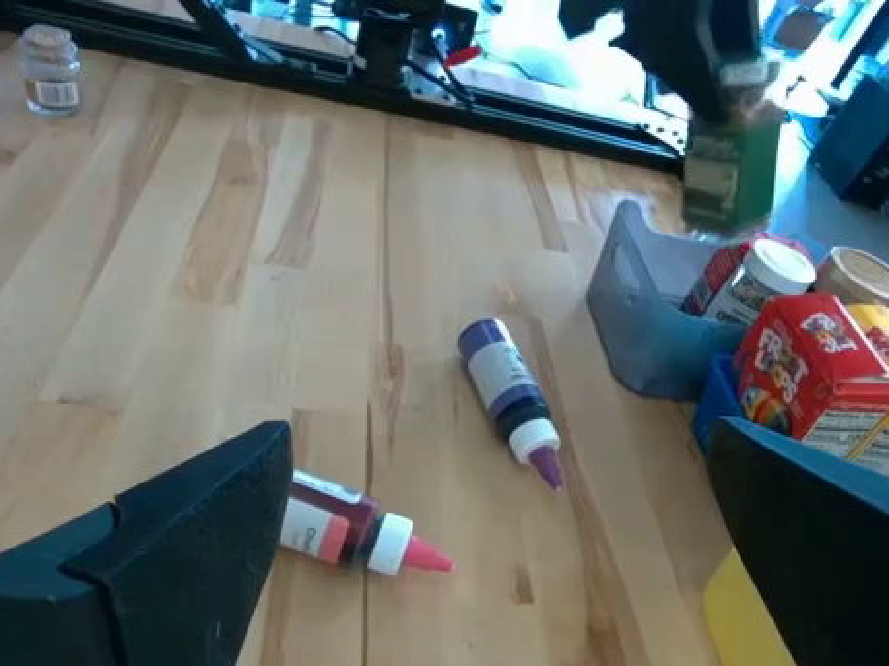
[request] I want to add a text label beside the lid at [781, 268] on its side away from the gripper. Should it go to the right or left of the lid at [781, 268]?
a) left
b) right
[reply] b)
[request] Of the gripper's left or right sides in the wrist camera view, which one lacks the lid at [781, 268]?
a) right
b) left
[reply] b)
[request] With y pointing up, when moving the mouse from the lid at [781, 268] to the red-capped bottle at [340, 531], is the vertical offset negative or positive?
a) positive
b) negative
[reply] b)
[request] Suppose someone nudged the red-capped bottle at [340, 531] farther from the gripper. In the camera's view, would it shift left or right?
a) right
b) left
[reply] b)
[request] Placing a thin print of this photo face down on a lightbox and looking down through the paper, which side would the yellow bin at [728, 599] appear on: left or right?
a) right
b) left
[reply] b)
